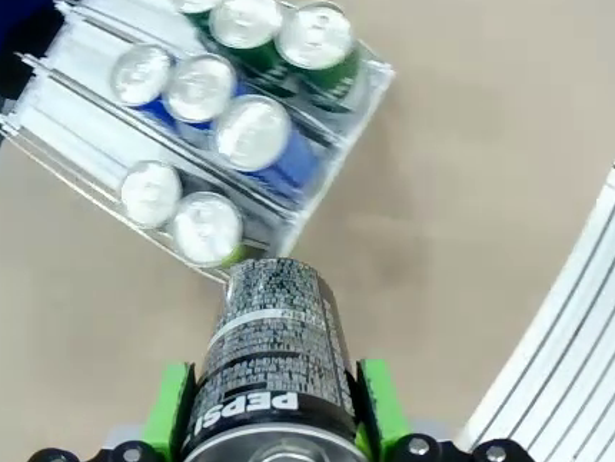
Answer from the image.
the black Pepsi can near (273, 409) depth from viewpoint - 4 inches
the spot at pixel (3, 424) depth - 20 inches
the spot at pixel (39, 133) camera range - 21 inches
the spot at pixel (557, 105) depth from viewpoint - 17 inches
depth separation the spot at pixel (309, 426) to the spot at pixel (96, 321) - 15 inches
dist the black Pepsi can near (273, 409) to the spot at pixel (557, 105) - 17 inches
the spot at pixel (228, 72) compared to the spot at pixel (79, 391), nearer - The spot at pixel (228, 72)
